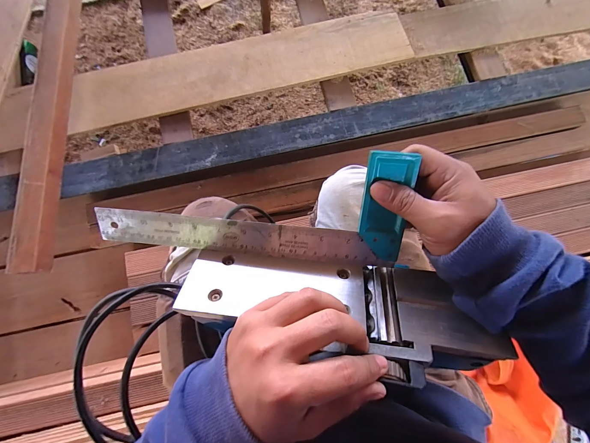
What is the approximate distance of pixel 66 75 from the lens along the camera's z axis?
2.425 feet

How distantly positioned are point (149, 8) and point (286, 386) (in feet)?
3.802

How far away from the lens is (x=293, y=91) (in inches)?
75.28

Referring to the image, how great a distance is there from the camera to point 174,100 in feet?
2.666

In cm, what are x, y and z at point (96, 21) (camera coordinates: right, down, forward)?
(-142.0, -143.5, 194.1)

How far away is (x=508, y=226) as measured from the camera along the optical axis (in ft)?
0.646

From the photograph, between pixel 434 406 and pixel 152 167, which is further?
pixel 152 167

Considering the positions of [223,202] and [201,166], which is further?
[201,166]

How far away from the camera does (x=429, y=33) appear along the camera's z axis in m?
0.903

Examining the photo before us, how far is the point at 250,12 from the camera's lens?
205.4cm

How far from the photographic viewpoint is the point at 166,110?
0.798m

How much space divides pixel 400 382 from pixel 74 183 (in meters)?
0.907

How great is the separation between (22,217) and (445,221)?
0.861 m

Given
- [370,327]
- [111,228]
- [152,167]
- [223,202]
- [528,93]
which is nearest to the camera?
[370,327]

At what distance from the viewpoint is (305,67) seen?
2.704 feet

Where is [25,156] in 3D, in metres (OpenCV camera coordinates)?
(-0.662, -0.160, 0.664)

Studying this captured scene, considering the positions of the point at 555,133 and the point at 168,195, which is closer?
the point at 168,195

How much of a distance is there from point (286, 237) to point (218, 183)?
62.2 centimetres

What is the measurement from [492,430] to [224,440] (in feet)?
1.450

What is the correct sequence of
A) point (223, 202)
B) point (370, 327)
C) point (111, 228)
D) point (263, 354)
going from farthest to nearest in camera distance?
point (223, 202) → point (111, 228) → point (370, 327) → point (263, 354)

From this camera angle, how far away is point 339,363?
0.173m

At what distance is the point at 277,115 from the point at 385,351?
182.6 cm

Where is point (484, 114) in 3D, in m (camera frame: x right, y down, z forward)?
(0.664, -0.375, 0.947)
